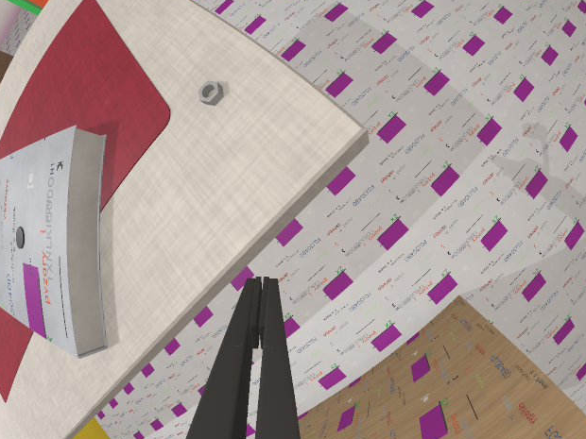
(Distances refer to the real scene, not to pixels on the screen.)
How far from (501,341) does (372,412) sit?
325 millimetres

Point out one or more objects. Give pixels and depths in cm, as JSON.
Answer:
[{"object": "nut", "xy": [207, 91], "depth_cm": 16.1}, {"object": "coin", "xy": [20, 237], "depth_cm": 18.0}, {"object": "book", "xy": [55, 239], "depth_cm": 16.3}]

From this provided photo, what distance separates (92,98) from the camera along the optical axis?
19.8 cm

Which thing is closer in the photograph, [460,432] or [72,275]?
[72,275]

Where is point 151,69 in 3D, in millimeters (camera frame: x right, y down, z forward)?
(-101, -107, 180)

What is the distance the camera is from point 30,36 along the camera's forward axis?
10.92 inches

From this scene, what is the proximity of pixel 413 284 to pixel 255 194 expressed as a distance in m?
0.762

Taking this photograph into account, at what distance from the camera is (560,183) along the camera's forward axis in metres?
0.659

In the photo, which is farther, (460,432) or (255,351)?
(255,351)

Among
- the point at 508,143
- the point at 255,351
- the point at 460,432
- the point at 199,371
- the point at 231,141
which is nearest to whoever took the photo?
the point at 231,141

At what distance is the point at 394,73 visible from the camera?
0.820 m

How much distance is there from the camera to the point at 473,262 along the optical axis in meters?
0.744

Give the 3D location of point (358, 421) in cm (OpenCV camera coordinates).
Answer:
(15.0, 46.0, 56.5)

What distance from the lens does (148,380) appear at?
106.4cm

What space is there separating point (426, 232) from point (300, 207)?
72.8 centimetres

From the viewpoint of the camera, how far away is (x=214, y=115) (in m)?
0.162

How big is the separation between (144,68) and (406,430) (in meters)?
0.612

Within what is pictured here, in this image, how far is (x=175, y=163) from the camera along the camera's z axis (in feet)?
0.553
